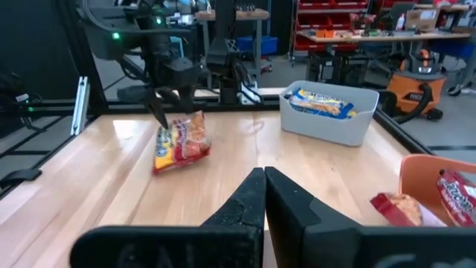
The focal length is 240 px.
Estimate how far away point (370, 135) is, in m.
0.525
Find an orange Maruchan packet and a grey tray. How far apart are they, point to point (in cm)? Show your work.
Orange Maruchan packet: pixel (184, 144), depth ≈ 43.9 cm
Grey tray: pixel (343, 131), depth ≈ 47.7 cm
Offset across the image ≈ 30.7 cm
Depth offset = 47.7 - 43.9 = 3.8 cm
Total distance = √(offset across the image² + depth offset²) = √(30.7² + 3.8²) = 30.9 cm
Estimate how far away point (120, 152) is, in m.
0.496
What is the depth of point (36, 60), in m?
2.419
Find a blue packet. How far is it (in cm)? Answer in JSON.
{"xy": [309, 103], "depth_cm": 52.4}
